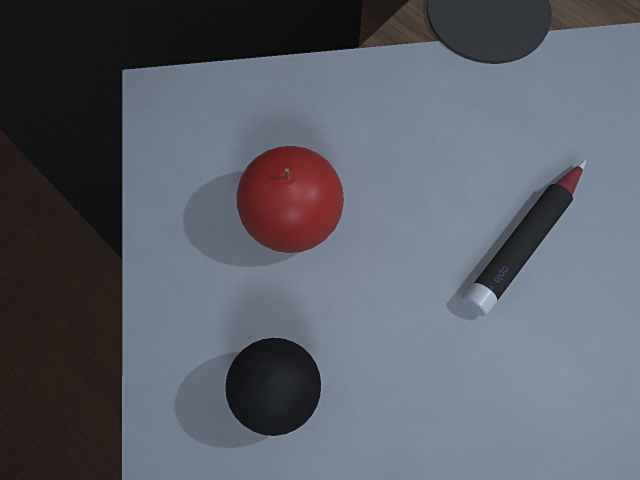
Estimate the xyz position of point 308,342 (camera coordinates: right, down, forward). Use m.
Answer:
(-0.008, 0.067, 0.409)

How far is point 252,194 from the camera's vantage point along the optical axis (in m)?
0.383

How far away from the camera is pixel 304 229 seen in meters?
0.383

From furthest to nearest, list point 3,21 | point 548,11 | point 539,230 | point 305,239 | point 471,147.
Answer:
point 3,21
point 548,11
point 471,147
point 539,230
point 305,239

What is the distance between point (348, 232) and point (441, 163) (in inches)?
3.43

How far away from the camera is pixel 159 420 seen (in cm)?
39.2

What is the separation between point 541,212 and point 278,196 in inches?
7.09

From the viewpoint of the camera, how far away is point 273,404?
34.3cm

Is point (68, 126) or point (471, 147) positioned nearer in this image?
point (471, 147)

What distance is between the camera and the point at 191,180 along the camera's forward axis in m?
0.450

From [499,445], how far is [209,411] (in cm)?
18.2

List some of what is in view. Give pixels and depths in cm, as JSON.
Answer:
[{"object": "ball", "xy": [273, 386], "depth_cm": 34.3}]

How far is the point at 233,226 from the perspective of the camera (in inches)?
17.21

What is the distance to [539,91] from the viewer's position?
47.6cm

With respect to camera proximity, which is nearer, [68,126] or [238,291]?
[238,291]

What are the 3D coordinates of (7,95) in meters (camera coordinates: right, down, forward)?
(-0.330, -0.153, 0.659)

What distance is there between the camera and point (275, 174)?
380 mm

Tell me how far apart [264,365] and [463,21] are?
0.318 metres
